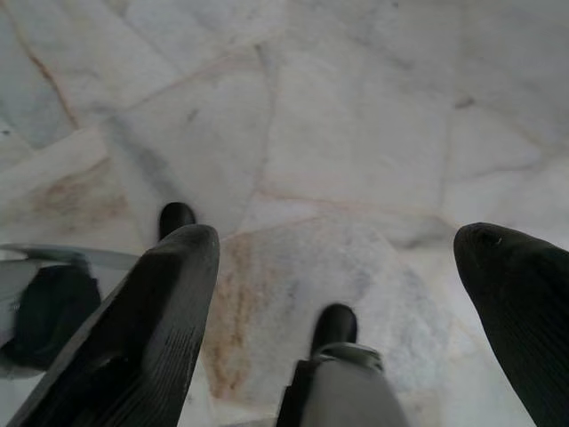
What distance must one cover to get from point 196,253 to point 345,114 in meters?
0.610

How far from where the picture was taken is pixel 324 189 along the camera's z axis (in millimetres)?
639

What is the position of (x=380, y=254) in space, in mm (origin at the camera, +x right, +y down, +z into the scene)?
(167, 73, 621)

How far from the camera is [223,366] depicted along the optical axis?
0.628m

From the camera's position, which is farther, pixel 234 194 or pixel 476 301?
pixel 234 194

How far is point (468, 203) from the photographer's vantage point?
0.616m

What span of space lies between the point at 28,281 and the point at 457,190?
61.0 centimetres

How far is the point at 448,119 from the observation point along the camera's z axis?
630 millimetres

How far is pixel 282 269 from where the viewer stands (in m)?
0.633

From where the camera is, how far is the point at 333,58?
656 millimetres

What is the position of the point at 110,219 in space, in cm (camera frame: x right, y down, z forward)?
(-32.6, 1.2, 67.4)

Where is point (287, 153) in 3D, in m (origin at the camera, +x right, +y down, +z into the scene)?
(0.006, -0.107, 0.650)

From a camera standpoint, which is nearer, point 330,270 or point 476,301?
point 476,301

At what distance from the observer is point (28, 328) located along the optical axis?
0.257 m

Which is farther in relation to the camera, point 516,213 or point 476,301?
point 516,213

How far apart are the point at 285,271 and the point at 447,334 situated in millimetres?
291

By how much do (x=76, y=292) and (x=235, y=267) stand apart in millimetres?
367

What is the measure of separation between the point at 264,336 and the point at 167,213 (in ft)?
0.912

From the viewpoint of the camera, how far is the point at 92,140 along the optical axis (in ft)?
2.277

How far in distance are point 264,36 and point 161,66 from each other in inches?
8.14

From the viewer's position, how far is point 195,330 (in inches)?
3.19
